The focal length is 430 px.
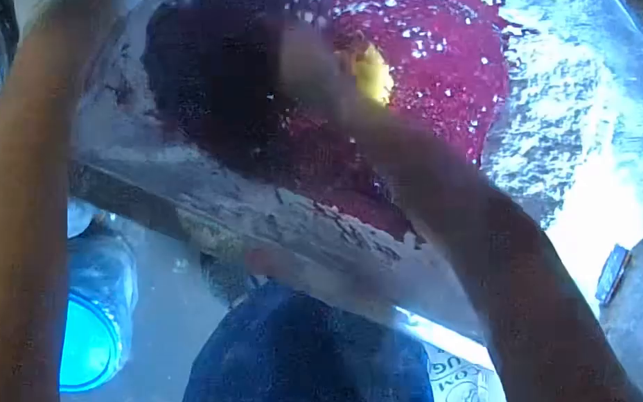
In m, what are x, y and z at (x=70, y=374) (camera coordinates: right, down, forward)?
(-0.564, 0.395, 0.793)

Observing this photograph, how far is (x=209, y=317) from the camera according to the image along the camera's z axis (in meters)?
1.19

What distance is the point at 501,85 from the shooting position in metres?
0.61

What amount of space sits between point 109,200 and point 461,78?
514 mm

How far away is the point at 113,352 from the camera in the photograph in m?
0.83

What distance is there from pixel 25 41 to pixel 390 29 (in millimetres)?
473

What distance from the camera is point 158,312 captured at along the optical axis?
114.1cm

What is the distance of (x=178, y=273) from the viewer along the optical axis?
1.13 metres

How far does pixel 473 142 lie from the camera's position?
620mm

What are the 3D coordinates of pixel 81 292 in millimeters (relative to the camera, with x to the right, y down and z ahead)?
(-524, 197, 816)

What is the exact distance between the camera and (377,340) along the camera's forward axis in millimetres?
593

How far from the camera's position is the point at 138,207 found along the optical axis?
0.30 m

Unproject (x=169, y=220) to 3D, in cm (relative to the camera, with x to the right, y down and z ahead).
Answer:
(-11.2, 1.3, 30.0)

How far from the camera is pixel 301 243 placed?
365 millimetres
